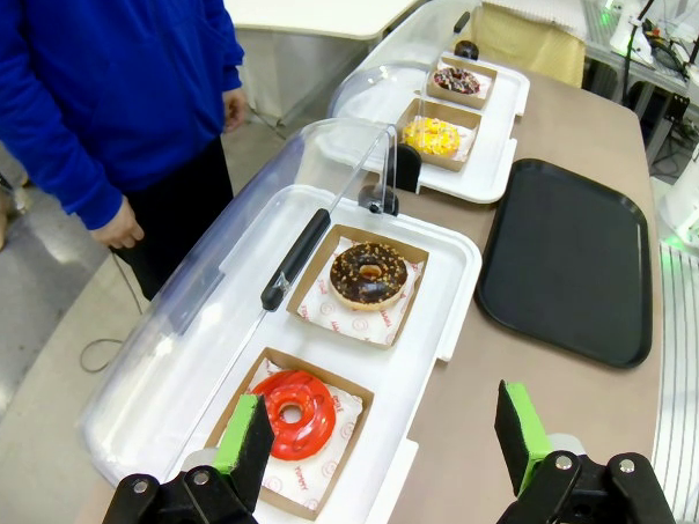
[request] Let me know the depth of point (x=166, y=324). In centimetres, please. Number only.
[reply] 45.8
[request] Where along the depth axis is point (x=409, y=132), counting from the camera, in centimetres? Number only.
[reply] 66.2
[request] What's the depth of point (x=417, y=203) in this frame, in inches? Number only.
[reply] 24.2
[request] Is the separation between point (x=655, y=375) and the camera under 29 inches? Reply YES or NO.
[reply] YES
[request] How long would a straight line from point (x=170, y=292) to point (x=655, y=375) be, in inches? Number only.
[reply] 25.0
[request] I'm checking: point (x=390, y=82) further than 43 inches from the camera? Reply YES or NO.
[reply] NO
